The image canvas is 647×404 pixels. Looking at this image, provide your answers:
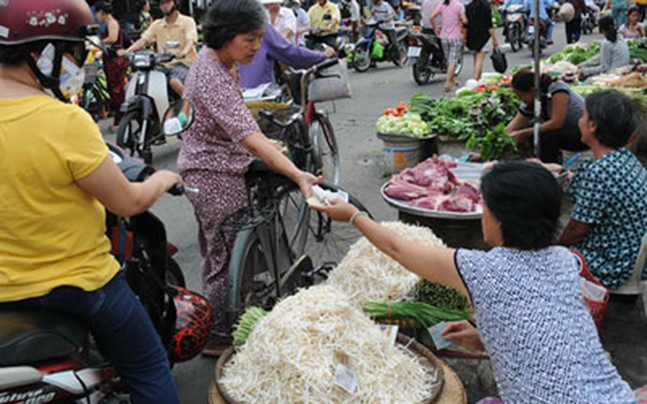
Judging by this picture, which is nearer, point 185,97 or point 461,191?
point 185,97

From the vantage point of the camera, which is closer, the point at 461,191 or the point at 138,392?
the point at 138,392

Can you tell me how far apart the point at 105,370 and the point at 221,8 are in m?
1.86

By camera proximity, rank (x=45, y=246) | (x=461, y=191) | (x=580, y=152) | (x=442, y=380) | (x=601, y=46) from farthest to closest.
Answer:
(x=601, y=46) > (x=580, y=152) > (x=461, y=191) > (x=442, y=380) > (x=45, y=246)

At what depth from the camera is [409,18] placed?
24.1m

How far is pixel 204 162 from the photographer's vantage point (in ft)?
12.2

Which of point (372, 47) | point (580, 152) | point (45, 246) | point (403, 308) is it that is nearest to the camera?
point (45, 246)

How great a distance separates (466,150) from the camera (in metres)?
6.44

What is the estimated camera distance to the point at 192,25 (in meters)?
9.42

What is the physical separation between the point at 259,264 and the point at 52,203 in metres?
1.93

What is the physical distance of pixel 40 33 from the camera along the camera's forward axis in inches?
85.1

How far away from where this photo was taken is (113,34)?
36.6 ft

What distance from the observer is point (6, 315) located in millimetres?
2223

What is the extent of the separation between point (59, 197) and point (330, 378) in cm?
117

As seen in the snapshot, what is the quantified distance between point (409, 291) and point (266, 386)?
47.5 inches

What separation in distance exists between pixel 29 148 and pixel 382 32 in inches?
616

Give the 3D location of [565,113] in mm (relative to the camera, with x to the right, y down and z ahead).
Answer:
(2120, -773, 5797)

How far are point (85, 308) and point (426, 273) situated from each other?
1219 mm

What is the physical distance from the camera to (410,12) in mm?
24250

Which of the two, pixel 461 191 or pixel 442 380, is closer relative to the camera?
pixel 442 380

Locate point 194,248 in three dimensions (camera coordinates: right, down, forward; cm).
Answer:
(-114, 42, 587)

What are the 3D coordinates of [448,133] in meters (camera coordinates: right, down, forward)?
(1.25, -0.69, 6.63)

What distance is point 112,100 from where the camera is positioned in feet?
37.3
